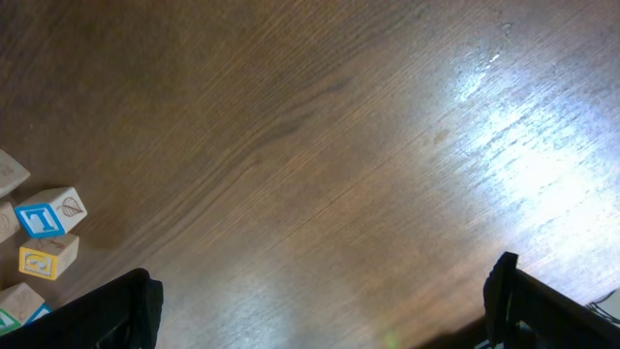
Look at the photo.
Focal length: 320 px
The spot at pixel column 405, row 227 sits 12.0 inches from the camera.
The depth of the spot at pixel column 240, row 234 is 11.9 inches.
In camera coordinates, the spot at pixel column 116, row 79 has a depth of 9.4 inches.
